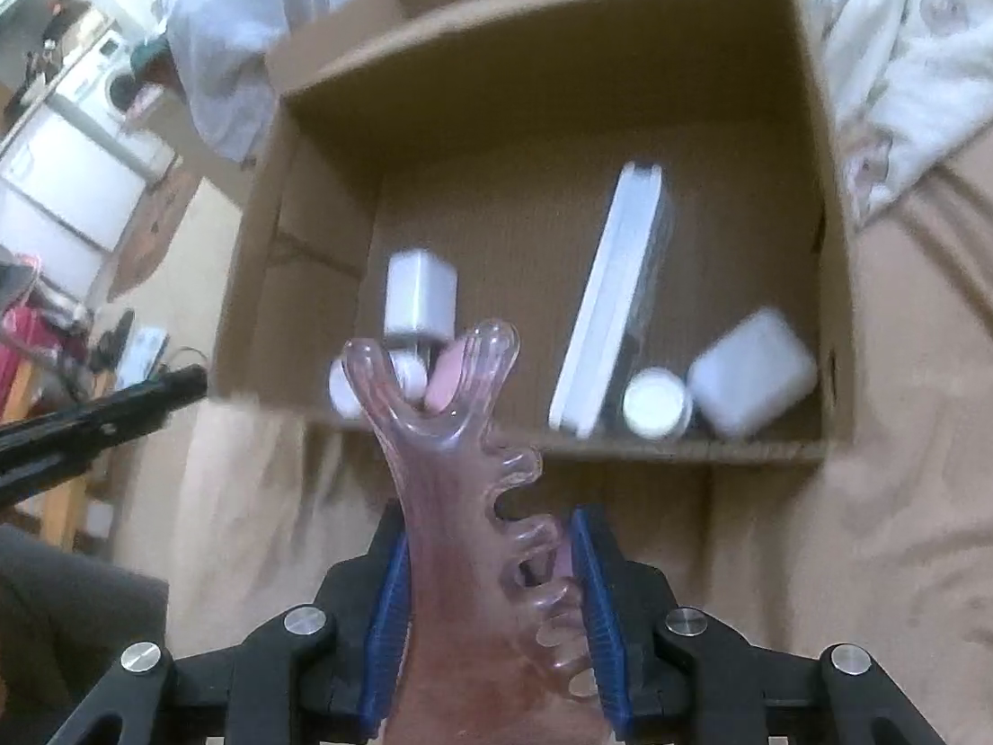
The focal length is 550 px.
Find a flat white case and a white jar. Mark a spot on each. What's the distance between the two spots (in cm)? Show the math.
Flat white case: at (615, 295), depth: about 22.6 cm
White jar: at (654, 405), depth: about 20.8 cm
Offset across the image: about 4.7 cm
Depth offset = 22.6 - 20.8 = 1.8 cm
Distance = sqrt(offset across the image^2 + depth offset^2) = sqrt(4.7^2 + 1.8^2) = 5.0 cm
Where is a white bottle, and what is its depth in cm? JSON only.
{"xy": [420, 293], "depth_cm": 28.2}
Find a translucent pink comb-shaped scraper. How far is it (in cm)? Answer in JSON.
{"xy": [466, 529], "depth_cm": 12.1}
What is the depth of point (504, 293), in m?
0.30
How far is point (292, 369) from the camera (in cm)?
30.3
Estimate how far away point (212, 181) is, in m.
0.94
